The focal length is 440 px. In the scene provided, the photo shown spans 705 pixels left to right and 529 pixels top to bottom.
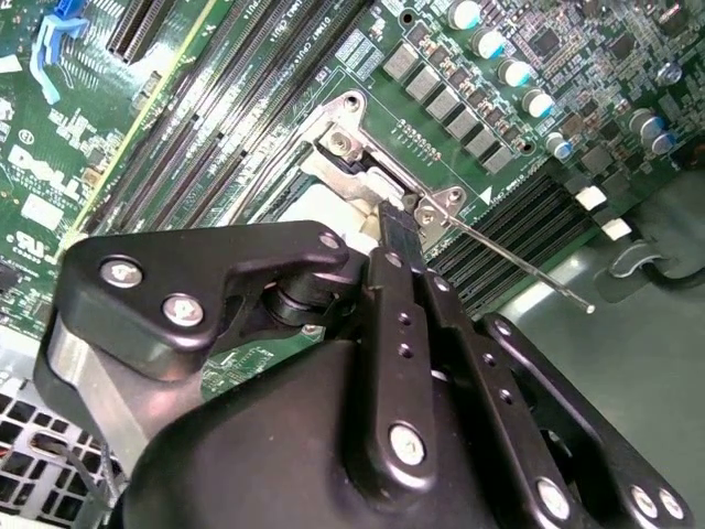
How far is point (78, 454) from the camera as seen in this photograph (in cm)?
25.2

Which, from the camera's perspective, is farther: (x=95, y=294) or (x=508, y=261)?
(x=508, y=261)

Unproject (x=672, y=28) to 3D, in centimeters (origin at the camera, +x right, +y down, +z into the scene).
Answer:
(10.7, -7.8, 14.4)

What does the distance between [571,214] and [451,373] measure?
11.8cm

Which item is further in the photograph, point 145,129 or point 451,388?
point 145,129

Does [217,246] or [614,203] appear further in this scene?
[614,203]

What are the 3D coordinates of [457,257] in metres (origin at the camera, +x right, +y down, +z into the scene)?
(0.047, -0.002, 0.192)

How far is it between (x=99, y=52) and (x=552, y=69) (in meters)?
0.153

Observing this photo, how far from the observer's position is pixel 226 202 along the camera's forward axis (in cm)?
17.4

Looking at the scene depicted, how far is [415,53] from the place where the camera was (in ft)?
0.468

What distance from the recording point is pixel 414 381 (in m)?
0.077

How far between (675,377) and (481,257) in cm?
8.1

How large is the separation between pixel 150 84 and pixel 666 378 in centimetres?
20.1

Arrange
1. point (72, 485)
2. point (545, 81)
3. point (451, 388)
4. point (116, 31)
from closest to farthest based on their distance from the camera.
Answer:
point (451, 388) < point (116, 31) < point (545, 81) < point (72, 485)

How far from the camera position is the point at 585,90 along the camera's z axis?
155 mm

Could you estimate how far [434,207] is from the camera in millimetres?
175

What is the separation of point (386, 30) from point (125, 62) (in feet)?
0.275

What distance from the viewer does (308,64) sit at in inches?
5.74

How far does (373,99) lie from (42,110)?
118 mm

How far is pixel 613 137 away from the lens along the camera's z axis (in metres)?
0.165

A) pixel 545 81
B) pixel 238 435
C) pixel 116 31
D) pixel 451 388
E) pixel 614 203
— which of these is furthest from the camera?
pixel 614 203

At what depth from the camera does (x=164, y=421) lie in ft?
0.218

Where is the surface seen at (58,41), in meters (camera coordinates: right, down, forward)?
(-0.090, -0.068, 0.132)
